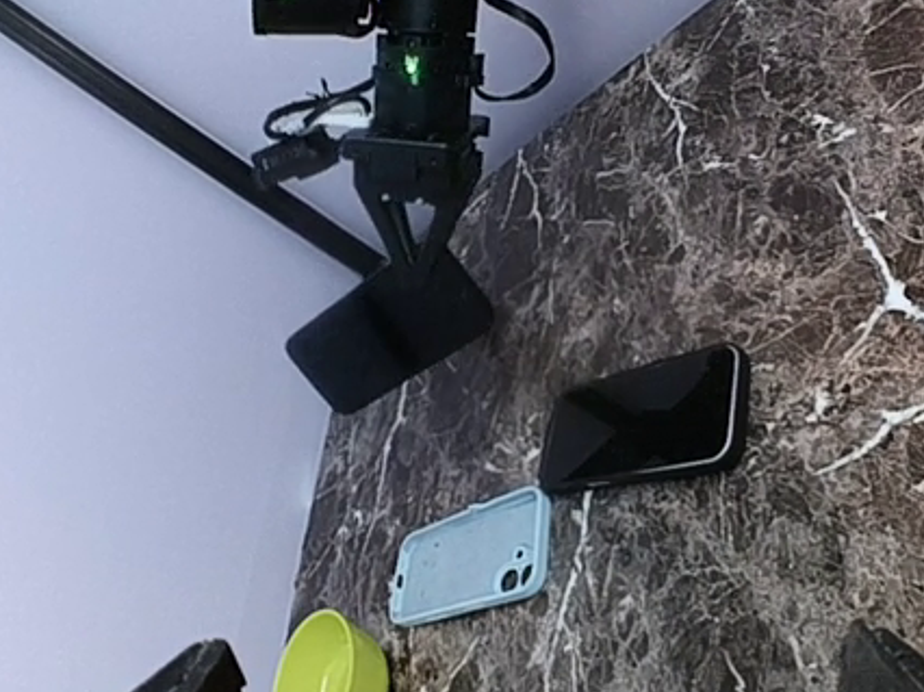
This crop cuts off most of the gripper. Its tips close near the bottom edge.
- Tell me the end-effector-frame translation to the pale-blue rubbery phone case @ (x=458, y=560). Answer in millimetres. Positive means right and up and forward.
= [-50, -286, 315]
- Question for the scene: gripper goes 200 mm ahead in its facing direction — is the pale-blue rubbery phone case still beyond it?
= Yep
